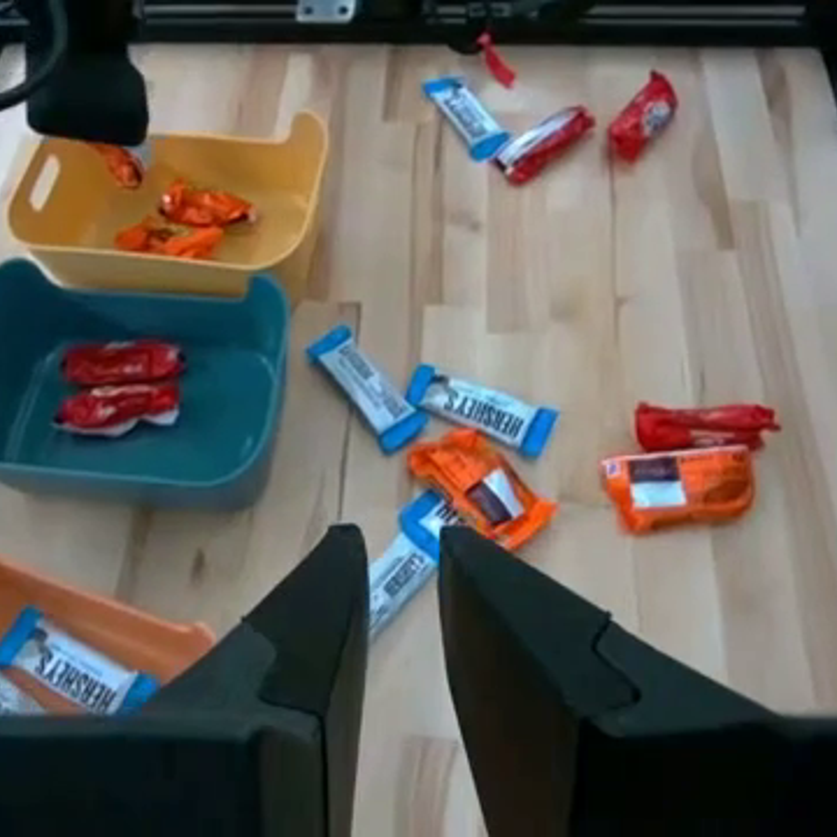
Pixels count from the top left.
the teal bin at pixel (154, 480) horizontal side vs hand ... Left.
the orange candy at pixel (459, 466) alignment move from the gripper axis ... Right by 6.5 centimeters, then down by 12.5 centimeters.
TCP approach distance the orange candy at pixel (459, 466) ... 32.9 centimeters.
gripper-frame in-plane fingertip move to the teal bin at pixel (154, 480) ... Left by 10.6 centimeters, then down by 10.8 centimeters.
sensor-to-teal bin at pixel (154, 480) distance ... 40.0 centimeters.
